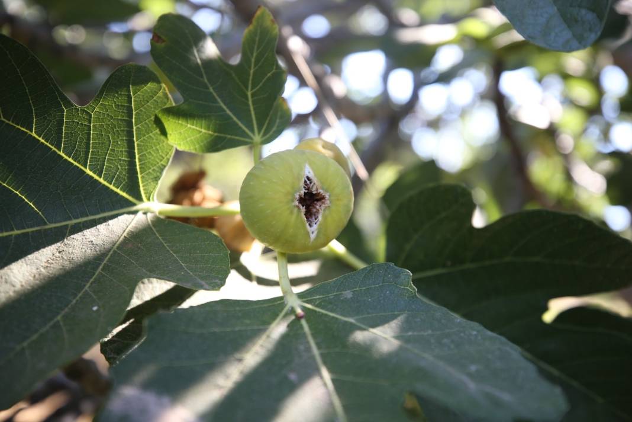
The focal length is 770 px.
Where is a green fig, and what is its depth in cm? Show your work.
Position in the image: (296, 201)
Edge pixels: (239, 205), (352, 196)
Size in pixels = sqrt((352 - 239)^2 + (205 - 196)^2) = 113 px
True size: about 4.3 cm
Depth = focal length * true size / size in pixels = 770 * 4.3 / 113 = 29.3 cm
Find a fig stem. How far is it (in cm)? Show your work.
Position in the image: (189, 210)
Edge pixels: (142, 208), (239, 211)
Size in pixels = sqrt((239 - 142)^2 + (211 - 208)^2) = 97 px
True size: about 4.1 cm
Depth = focal length * true size / size in pixels = 770 * 4.1 / 97 = 32.5 cm
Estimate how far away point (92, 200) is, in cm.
31.4
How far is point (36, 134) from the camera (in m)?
0.308
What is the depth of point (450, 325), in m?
0.277
